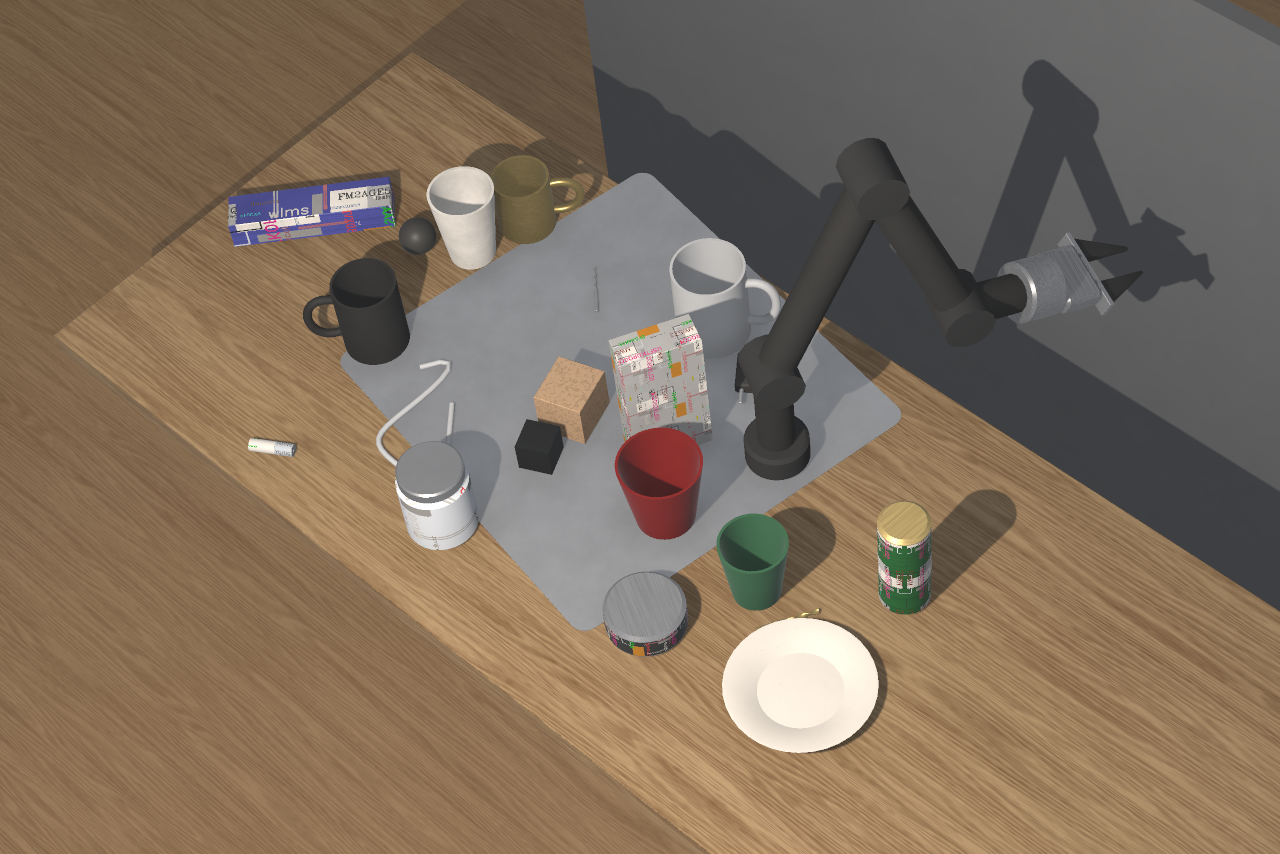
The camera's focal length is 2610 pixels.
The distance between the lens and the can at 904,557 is 2.55 m.
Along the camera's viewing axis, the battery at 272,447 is 2.82 m out.
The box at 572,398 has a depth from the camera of 2.77 m.
